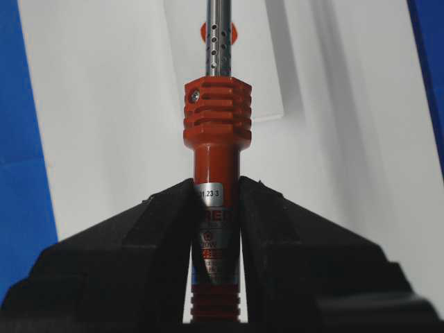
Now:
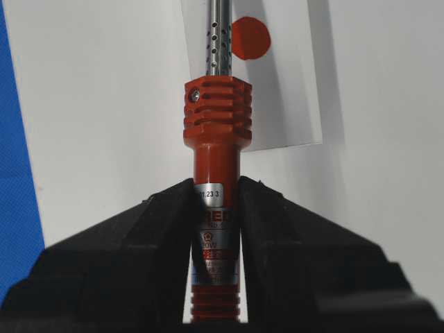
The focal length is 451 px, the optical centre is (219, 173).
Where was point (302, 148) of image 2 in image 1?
[270, 126]
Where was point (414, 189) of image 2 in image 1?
[366, 157]
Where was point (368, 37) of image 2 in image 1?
[320, 35]
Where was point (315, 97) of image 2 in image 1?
[276, 79]
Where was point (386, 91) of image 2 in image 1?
[337, 77]
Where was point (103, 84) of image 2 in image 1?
[103, 81]
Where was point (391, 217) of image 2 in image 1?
[348, 182]
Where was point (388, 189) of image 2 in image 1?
[344, 158]
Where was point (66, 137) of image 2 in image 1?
[73, 125]
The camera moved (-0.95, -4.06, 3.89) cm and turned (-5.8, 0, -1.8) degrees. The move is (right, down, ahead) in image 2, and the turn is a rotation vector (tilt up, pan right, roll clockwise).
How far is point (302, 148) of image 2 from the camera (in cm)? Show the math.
In image 1: (270, 126)
Lens distortion: small
With the camera's turn undone = (270, 126) rotated by (5.8, 0, 1.8) degrees = (273, 81)
Parallax in y = 81 - 148 = -67 px
Pixels from centre = 81 - 173 = -92 px
Depth = (focal length · move down - pixels from centre · move ahead) / parallax = (451 · (-4.06) - (-92) · 3.89) / (-67) = (-1831.06 - (-357.88)) / (-67) = -1473.18 / (-67) = 22.0 cm
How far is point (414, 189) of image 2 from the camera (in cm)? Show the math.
In image 1: (366, 157)
Lens distortion: small
With the camera's turn undone = (366, 157) rotated by (5.8, 0, 1.8) degrees = (368, 116)
Parallax in y = 116 - 189 = -73 px
Pixels from centre = 116 - 173 = -57 px
Depth = (focal length · move down - pixels from centre · move ahead) / parallax = (451 · (-4.06) - (-57) · 3.89) / (-73) = (-1831.06 - (-221.73)) / (-73) = -1609.33 / (-73) = 22.0 cm
